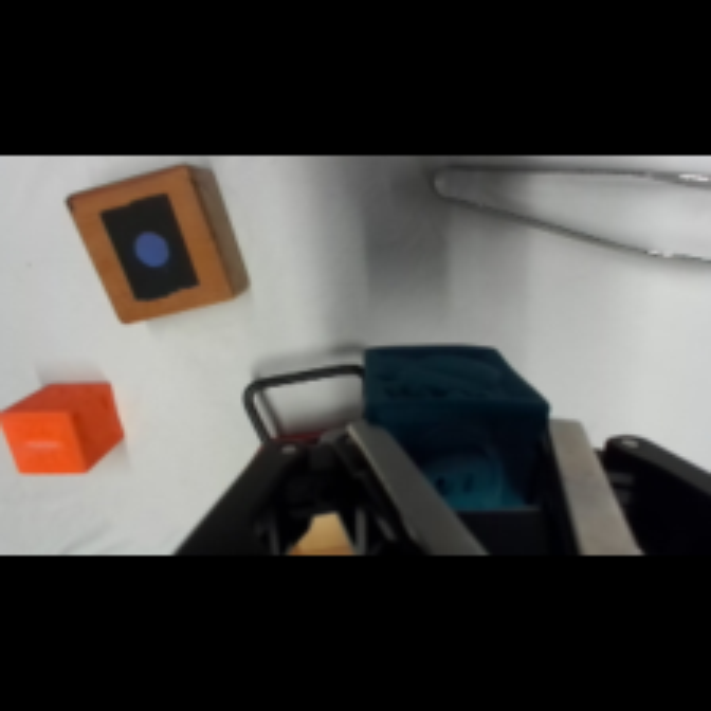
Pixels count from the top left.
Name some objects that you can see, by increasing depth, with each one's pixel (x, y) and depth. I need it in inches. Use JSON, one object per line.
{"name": "wooden block", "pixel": [160, 242], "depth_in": 10.0}
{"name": "light wooden block", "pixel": [217, 258], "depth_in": 10.0}
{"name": "metal tongs", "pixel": [445, 182], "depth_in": 10.4}
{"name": "orange cube", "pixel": [61, 426], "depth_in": 11.4}
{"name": "black wire handle object", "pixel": [261, 385], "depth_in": 11.6}

